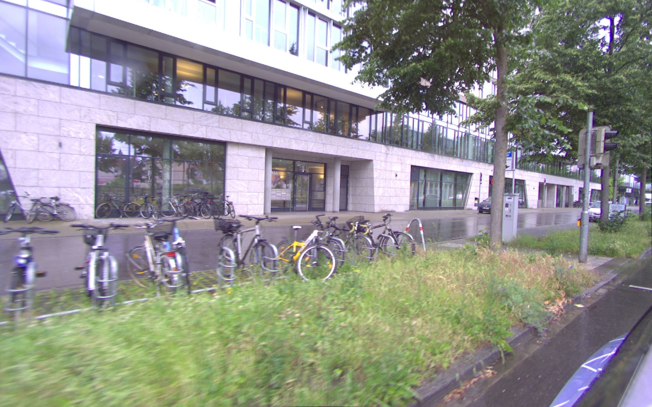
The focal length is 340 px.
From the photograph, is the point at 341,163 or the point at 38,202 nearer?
the point at 38,202

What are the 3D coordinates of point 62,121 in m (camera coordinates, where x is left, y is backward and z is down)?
(9.59, -12.48, -2.79)

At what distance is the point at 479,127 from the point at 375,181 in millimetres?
11025

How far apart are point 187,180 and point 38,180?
11.5 m

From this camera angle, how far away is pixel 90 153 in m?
13.1

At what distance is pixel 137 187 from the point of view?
1967 centimetres

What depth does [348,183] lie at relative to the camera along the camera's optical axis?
25.3m

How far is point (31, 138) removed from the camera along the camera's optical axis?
11925 millimetres

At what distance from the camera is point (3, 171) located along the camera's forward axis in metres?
11.8

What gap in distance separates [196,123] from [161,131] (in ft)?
5.32

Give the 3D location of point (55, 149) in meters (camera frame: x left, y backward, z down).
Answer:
(9.76, -12.38, -1.78)

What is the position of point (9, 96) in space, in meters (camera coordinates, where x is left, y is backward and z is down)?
(10.68, -11.53, -3.40)

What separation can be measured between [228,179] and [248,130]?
2.63 meters

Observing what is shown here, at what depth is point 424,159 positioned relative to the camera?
27465mm

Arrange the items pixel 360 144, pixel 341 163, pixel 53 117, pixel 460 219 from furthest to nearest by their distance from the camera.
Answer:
pixel 341 163, pixel 360 144, pixel 460 219, pixel 53 117

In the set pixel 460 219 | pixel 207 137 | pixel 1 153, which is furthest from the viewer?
pixel 460 219

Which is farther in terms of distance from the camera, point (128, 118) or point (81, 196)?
point (128, 118)

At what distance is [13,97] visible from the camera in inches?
457

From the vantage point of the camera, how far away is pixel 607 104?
12630 mm

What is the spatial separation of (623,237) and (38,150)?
771 inches

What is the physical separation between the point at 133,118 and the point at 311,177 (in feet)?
38.2

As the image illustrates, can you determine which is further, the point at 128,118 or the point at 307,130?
the point at 307,130

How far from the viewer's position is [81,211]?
1292cm
